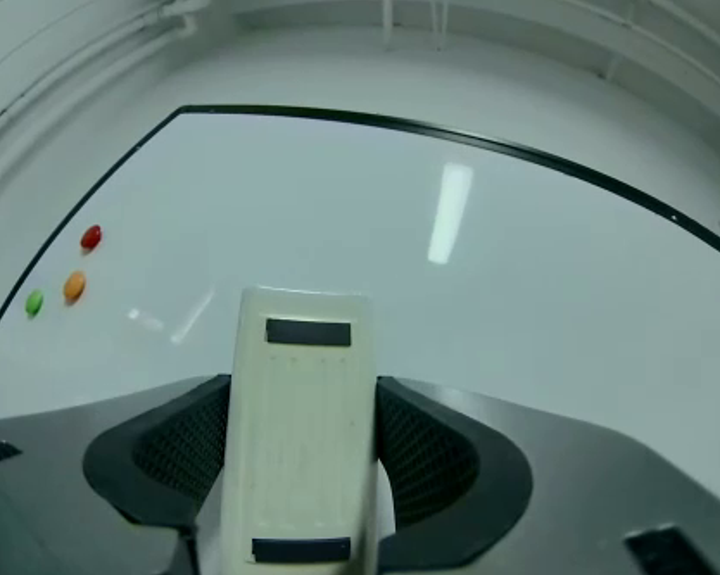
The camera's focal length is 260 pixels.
Prompt: closer to camera: the eraser at (297, 435) or the spot at (116, 235)?
Response: eraser at (297, 435)

Prompt: Is the spot at (408, 377) nearer to the camera than the spot at (524, 216), or the other way round?
Response: spot at (408, 377)

Prompt: At what distance from the camera does the spot at (102, 301) appear? In mm, please.
Response: 158

Prompt: Camera distance of the spot at (277, 192)? In mm, please.
Response: 194

Prompt: Can you tell me whether the spot at (282, 410) or the spot at (418, 69) is closer to the camera?
Response: spot at (282, 410)

Prompt: I want to know how far the eraser at (297, 435) is from the spot at (102, 301). In mm, please.
Response: 210

